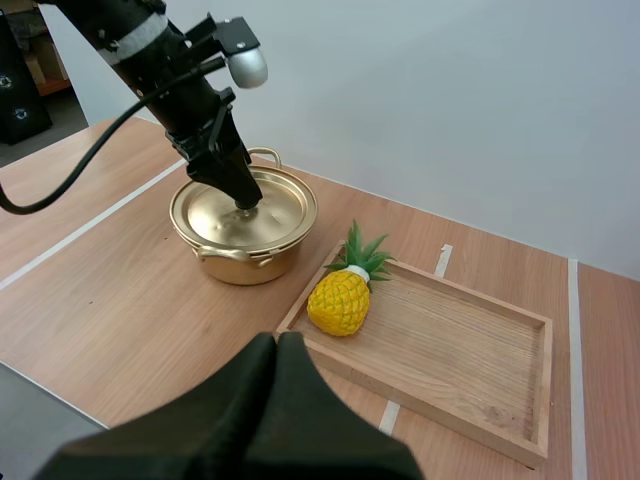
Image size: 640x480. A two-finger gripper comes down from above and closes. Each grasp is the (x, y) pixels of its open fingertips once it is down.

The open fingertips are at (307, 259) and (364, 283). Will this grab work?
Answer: No

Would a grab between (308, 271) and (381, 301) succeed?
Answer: Yes

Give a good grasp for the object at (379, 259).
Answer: [[314, 283], [392, 284]]

